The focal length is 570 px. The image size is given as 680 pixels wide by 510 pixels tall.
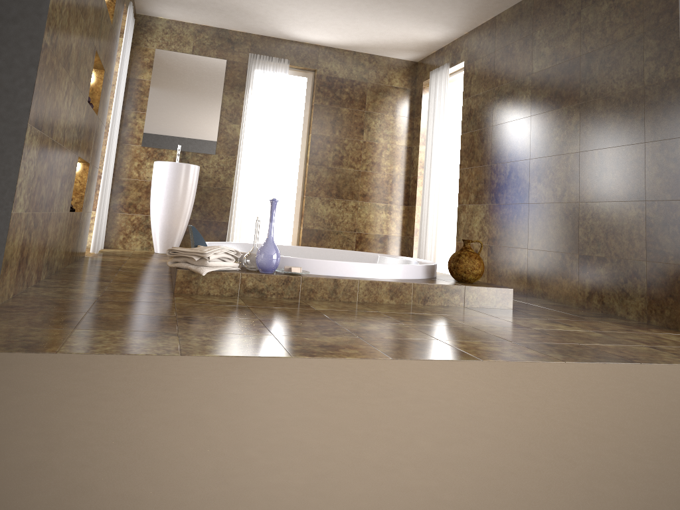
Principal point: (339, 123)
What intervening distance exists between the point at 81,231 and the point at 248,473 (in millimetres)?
3765

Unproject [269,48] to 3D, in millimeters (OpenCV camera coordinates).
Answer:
(-808, -864, 6622)

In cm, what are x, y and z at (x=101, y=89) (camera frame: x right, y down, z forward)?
(-180, -25, 434)

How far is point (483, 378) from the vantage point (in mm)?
1713

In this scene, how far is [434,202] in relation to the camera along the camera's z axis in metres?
6.09

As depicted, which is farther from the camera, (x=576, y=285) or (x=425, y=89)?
(x=425, y=89)

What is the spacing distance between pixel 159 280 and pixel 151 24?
11.8ft

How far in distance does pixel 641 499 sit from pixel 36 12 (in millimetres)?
2514

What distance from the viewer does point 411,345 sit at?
211 cm

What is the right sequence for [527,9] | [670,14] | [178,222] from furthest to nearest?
1. [178,222]
2. [527,9]
3. [670,14]

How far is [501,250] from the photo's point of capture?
16.0ft

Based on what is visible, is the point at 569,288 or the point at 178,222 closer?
the point at 569,288

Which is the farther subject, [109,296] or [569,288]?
[569,288]

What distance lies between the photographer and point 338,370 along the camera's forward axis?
1.66 m

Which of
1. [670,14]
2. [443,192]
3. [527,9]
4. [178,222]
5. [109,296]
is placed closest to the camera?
[109,296]

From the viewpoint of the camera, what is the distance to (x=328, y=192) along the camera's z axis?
657cm

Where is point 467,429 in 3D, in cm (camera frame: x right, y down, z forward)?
(28, 67, 125)

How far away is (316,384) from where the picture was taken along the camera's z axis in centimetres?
150

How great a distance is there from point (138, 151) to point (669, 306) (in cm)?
493

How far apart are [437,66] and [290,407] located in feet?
18.3

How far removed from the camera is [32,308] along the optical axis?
222cm

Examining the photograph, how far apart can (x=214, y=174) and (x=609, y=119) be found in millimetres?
4006

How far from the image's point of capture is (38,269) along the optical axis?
2893 millimetres
